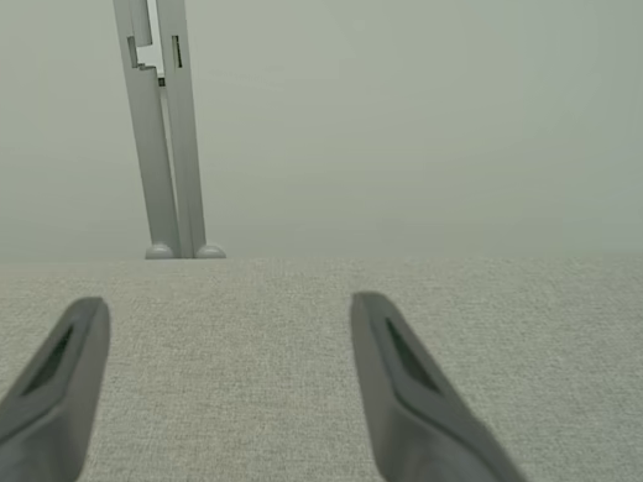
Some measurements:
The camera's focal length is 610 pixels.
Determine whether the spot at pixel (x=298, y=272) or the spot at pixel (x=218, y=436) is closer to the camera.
the spot at pixel (x=218, y=436)
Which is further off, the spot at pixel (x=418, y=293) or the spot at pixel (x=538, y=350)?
the spot at pixel (x=418, y=293)
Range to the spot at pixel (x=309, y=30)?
around 672 mm
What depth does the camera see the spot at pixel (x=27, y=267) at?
around 471 mm
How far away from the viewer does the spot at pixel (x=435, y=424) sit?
around 85 mm
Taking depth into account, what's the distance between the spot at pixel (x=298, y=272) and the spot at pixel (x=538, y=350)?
around 170 mm
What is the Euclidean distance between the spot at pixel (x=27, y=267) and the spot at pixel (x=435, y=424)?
around 463 mm
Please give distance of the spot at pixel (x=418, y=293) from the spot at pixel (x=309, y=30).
around 365 mm
